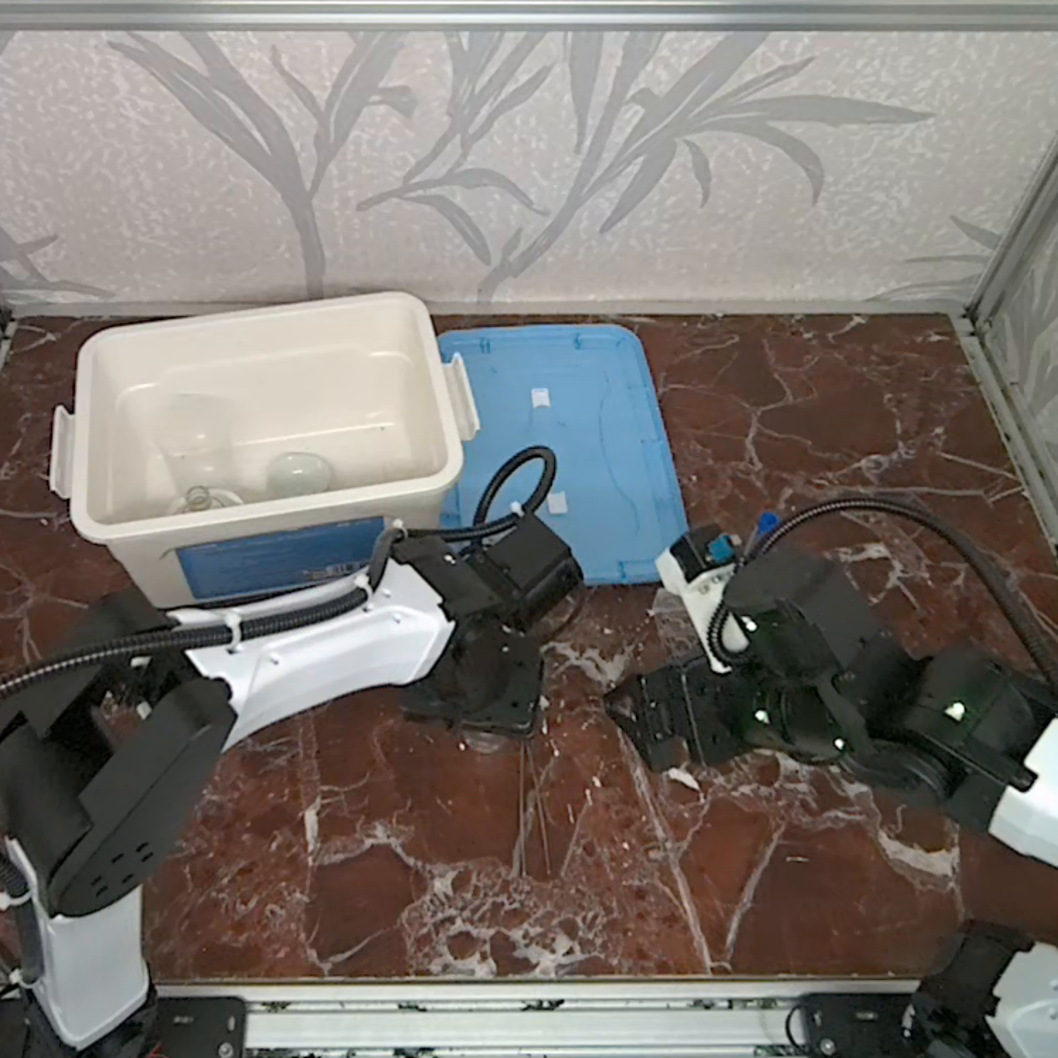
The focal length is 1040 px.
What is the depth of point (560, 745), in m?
0.903
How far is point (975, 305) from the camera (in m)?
1.266
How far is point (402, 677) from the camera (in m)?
0.623
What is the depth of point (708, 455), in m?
1.109
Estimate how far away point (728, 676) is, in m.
0.678
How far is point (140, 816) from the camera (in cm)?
46.8
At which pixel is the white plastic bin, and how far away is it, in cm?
(251, 449), 112.7 cm
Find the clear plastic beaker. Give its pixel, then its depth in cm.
(190, 436), 101.8 cm
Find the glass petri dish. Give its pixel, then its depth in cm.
(300, 473), 106.9 cm
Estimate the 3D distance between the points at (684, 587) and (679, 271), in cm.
62.9
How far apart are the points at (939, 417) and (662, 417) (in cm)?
31.0
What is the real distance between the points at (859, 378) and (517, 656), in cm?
59.9
